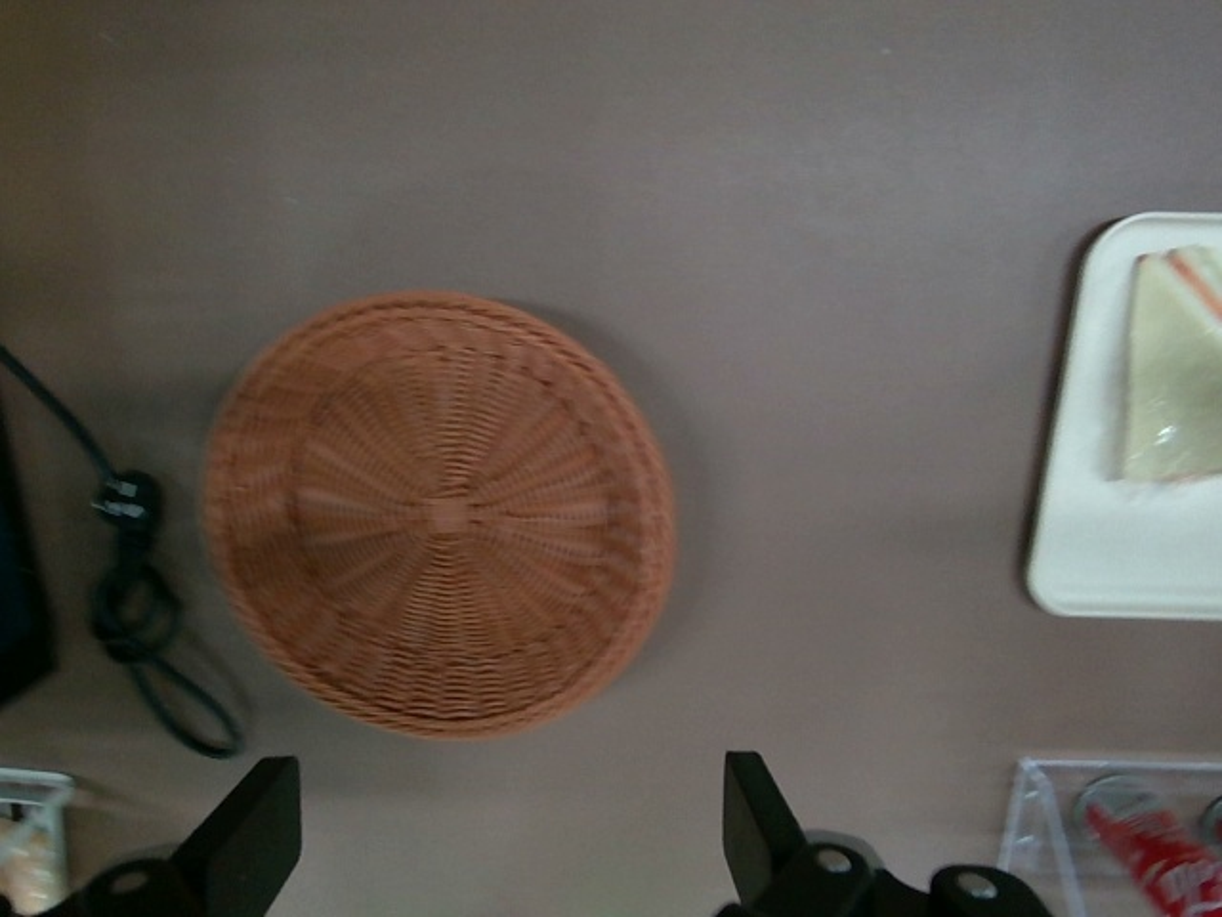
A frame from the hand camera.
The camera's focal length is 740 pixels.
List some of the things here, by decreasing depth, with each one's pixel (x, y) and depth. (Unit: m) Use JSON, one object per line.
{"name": "clear plastic bin", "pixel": [1043, 845], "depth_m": 0.571}
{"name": "black coiled cable", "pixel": [134, 614], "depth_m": 0.535}
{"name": "black box", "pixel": [25, 627], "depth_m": 0.510}
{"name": "white tray", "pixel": [1108, 545], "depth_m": 0.507}
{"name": "round wicker basket", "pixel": [438, 514], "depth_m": 0.500}
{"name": "red soda can", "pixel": [1175, 872], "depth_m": 0.489}
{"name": "wrapped sandwich", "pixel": [1173, 411], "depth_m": 0.479}

